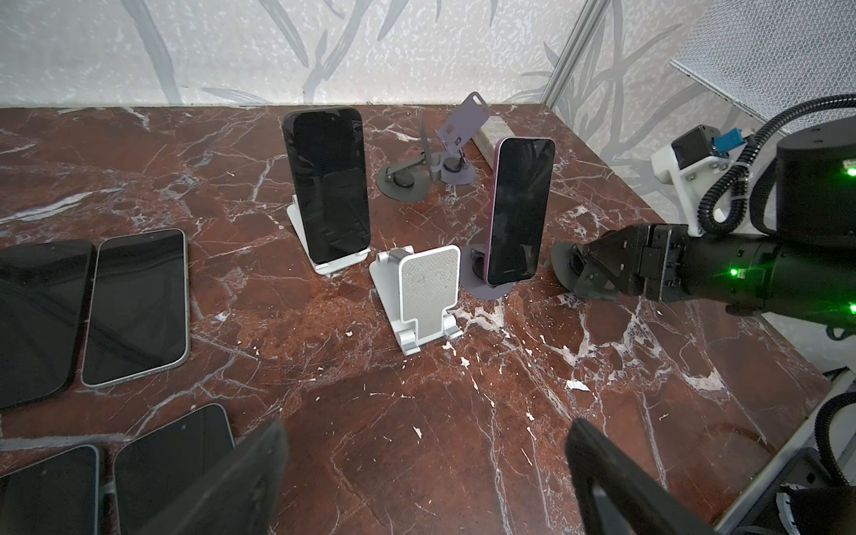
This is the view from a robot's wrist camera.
To switch this shot from landscape to portrait, suppose you rotate it a quarter turn to the left, counterclockwise. Would the black phone located at x=322, y=134 then sit above or below the dark phone located at x=524, y=154? Below
Turn the picture a quarter turn clockwise: would the dark phone located at x=524, y=154 be below or above the black phone located at x=322, y=134? Below
